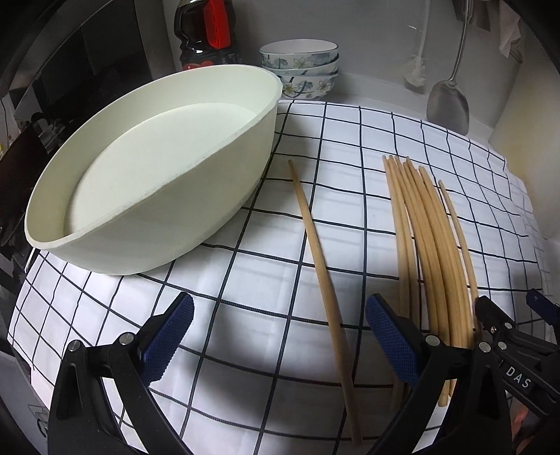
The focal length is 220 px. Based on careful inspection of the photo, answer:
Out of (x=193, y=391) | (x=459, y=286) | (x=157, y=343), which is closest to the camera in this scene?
(x=157, y=343)

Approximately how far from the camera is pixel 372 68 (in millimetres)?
275

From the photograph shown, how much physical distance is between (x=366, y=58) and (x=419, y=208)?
30.3 centimetres

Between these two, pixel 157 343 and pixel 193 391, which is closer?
pixel 157 343

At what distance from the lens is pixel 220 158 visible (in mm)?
98

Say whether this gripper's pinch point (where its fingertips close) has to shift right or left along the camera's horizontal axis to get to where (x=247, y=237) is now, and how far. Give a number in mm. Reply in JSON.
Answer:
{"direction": "left", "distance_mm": 24}

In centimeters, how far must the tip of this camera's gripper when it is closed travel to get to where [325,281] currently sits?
3.2

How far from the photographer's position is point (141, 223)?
3.48 inches

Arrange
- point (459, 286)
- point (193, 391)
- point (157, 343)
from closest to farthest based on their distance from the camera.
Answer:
point (157, 343)
point (193, 391)
point (459, 286)

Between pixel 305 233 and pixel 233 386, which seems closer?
pixel 233 386

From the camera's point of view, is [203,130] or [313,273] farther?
[203,130]

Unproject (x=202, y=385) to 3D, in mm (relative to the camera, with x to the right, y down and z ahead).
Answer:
(-47, 93, 101)

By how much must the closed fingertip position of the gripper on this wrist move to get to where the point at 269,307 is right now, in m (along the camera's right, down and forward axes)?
(-0.006, 0.012, 0.001)

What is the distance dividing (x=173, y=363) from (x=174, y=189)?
10.8cm

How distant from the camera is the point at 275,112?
0.427ft

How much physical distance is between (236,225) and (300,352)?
104 mm

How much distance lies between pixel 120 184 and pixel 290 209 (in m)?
0.174

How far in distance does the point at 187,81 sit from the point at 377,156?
0.277 m

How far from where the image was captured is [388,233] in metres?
0.160

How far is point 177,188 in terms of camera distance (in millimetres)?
89

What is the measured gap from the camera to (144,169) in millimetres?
179

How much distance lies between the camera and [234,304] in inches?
5.21

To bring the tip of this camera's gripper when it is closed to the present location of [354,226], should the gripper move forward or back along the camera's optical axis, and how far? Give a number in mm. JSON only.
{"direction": "forward", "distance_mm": 34}

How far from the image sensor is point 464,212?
17.0cm

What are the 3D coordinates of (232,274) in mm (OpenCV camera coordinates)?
(-32, 28, 144)

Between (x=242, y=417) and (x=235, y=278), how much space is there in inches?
3.69

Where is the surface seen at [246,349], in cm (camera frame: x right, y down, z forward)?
(-2.0, 7.0, 11.6)
